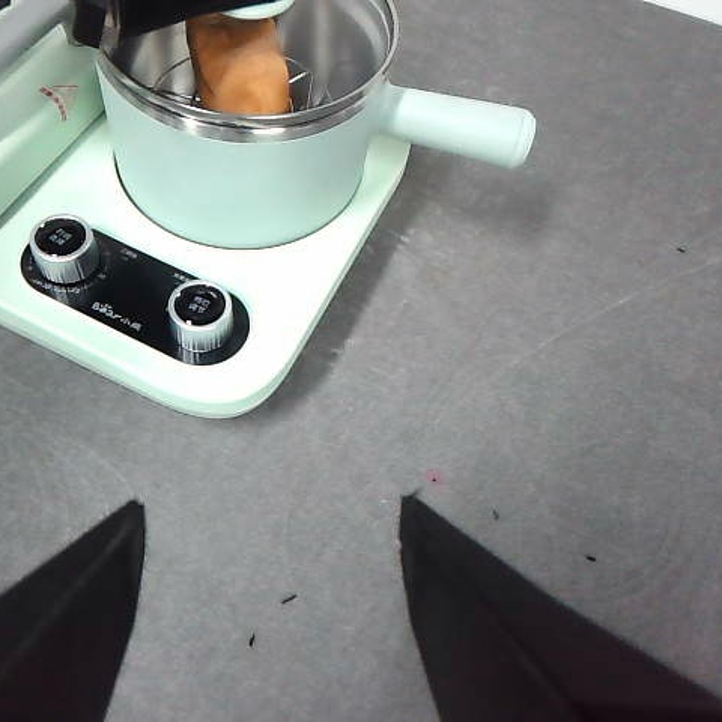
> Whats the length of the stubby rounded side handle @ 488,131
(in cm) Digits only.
7.9
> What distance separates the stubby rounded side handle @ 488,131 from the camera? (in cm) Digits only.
35.8
